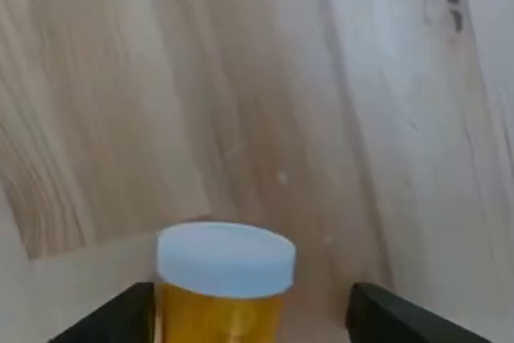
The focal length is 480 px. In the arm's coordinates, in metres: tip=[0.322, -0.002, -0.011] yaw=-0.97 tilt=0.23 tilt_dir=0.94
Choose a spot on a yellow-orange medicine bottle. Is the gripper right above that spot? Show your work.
Yellow-orange medicine bottle: at (223, 260)
Where the gripper would land: (257, 300)
Error right in the image ≈ -0.007 m
Error up in the image ≈ 0.011 m
Image right, in the arm's axes = (cos(yaw), sin(yaw)) = (cos(-0.97), sin(-0.97)) = (0.565, -0.825)
Image up, in the arm's axes = (-sin(yaw), cos(yaw)) = (0.825, 0.565)
Move = error right * image right + error up * image up = -0.007 * (0.565, -0.825) + 0.011 * (0.825, 0.565) = (0.005, 0.012) m
New position = tip + move = (0.322, -0.002) + (0.005, 0.012) = (0.327, 0.010) m
Length of the move = sqrt(0.005^2 + 0.012^2) = 0.013 m
Lined up (within 0.02 m)? 0.013 < 0.02, so yes
